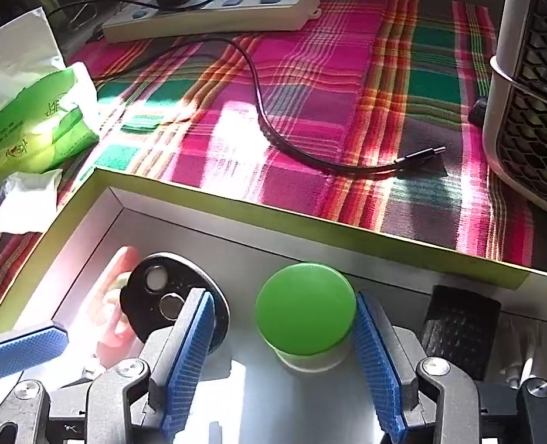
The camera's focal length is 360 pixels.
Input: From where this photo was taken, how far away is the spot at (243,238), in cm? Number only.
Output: 16.3
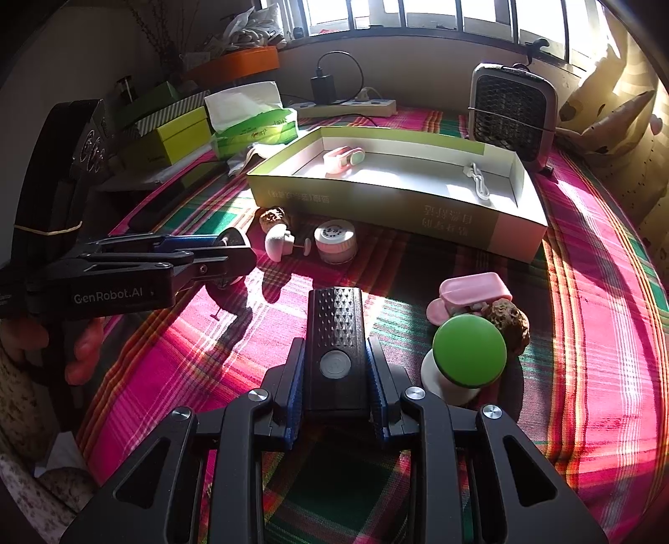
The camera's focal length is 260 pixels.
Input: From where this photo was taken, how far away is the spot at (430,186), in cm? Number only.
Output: 22.2
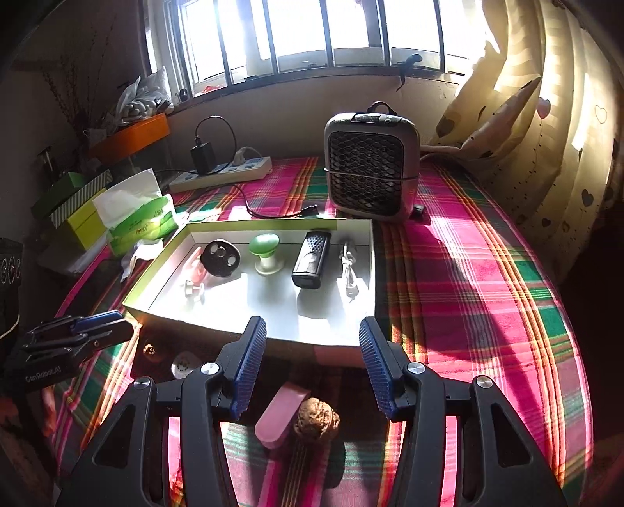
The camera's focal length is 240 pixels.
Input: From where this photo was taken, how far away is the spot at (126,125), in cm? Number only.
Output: 41.2
